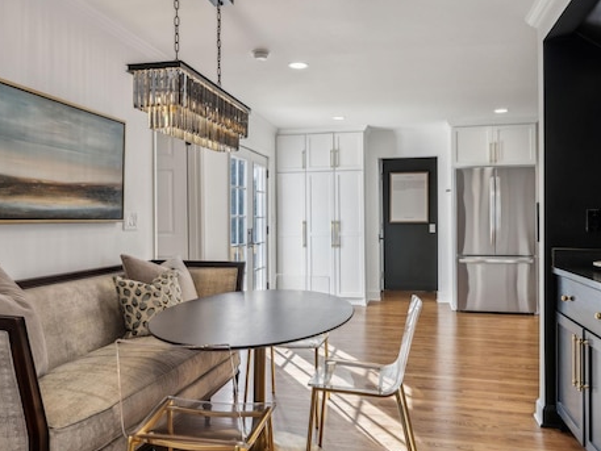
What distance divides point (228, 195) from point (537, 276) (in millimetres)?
3760

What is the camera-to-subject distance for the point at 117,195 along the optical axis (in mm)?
3224

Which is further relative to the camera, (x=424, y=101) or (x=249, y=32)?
(x=424, y=101)

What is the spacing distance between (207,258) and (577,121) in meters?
3.09

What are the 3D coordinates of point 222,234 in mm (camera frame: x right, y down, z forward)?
(-767, 91, 5065)

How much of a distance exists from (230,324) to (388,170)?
5.92m

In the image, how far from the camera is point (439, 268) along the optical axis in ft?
23.6

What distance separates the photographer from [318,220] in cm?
694

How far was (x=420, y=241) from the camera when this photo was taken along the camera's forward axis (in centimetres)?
773

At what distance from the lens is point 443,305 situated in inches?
270

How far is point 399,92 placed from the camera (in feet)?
16.4

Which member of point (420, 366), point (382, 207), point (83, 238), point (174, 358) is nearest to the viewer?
point (174, 358)

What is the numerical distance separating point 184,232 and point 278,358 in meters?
1.37

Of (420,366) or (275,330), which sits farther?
(420,366)

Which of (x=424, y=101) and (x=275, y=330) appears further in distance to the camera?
(x=424, y=101)

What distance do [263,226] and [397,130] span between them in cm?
231

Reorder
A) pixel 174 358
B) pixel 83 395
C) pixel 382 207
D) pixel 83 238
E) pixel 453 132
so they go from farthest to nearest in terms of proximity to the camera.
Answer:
pixel 382 207
pixel 453 132
pixel 83 238
pixel 174 358
pixel 83 395

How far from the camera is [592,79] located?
2.89 metres

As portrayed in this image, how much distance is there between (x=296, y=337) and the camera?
1903 mm

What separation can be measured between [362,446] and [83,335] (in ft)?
4.98

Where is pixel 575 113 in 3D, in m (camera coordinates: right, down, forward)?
(1.53, -0.62, 2.91)

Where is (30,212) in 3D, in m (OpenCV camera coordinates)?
(-1.33, -0.06, 2.50)

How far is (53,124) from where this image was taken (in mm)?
2646
